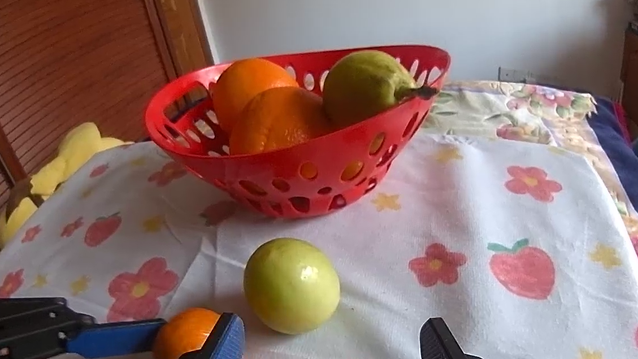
1. Could you tell me whether the green apple at (291, 287) would fit into a gap 10 cm wide? Answer yes or no.
Yes
2. Which is the more faraway one, the yellow plush toy at (85, 141) or the small orange at (244, 77)?
yellow plush toy
3. Next, the distance between the small orange at (244, 77) and the yellow plush toy at (85, 141). Give it in cm.
56.5
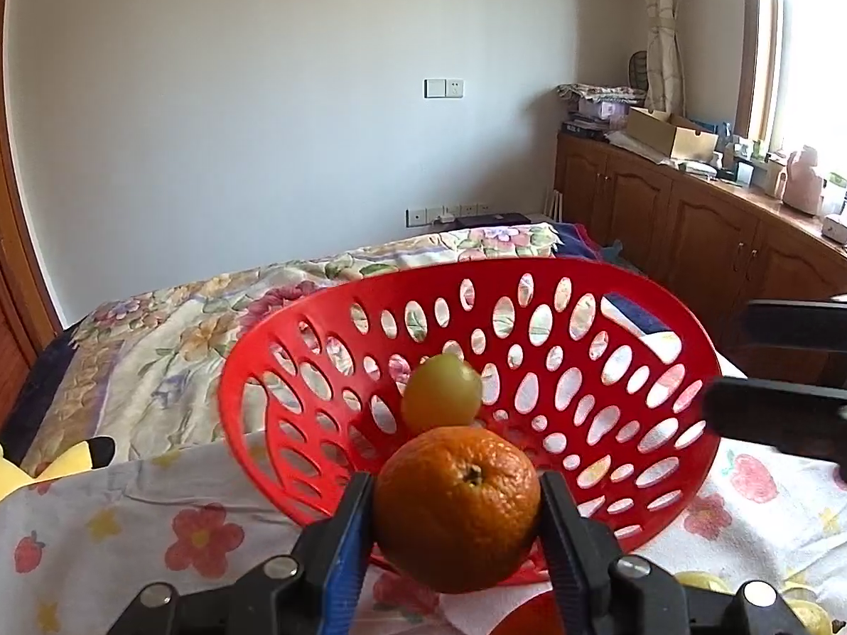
4. Could you tell me whether the orange at (457, 491) would fit into a gap 8 cm wide? Answer yes or no.
Yes
5. Which is the more faraway one, the yellow-green fruit at (445, 389) or the orange at (457, 491)?
yellow-green fruit
6. Next, the distance between the red basket at (575, 389) and the yellow-green fruit at (445, 389). Give it in cm.
9.3
